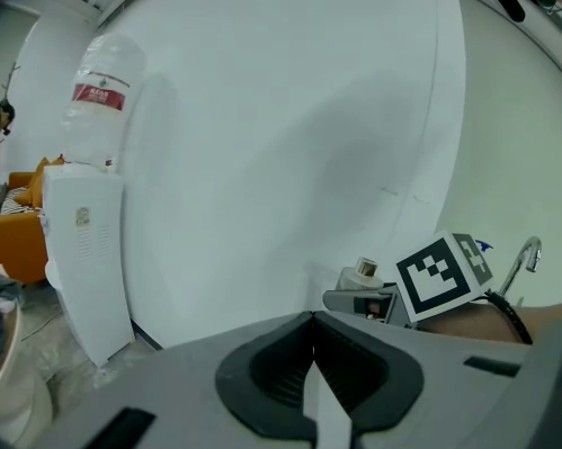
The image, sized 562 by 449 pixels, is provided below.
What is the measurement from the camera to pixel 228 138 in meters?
0.418

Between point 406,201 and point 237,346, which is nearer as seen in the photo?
point 237,346

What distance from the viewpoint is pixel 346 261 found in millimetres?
351

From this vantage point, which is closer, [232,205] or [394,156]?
[394,156]

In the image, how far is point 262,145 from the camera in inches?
15.29

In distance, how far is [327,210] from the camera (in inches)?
13.98

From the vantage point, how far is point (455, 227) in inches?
15.02

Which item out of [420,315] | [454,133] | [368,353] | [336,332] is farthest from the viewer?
[454,133]

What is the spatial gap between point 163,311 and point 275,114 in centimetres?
79.4

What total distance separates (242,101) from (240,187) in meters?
0.231

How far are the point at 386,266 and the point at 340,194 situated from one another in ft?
0.630

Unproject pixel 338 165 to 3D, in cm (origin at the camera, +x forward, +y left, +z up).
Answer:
(33.9, -12.0, 12.7)

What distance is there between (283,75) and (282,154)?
219mm

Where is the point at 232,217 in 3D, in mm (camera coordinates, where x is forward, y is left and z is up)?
(431, 123, 17)

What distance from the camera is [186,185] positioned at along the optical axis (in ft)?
1.556

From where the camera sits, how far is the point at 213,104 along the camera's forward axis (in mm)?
426

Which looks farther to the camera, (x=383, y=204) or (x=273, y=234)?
(x=273, y=234)

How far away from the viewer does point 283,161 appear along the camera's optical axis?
1.233ft

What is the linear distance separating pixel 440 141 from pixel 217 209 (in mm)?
567

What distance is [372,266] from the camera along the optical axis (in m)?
0.217

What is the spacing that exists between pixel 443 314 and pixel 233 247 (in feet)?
1.413

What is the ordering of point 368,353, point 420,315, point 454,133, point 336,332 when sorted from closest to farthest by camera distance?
point 368,353, point 336,332, point 420,315, point 454,133

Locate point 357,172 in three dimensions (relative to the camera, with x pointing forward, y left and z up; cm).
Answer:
(32.7, -15.9, 11.2)
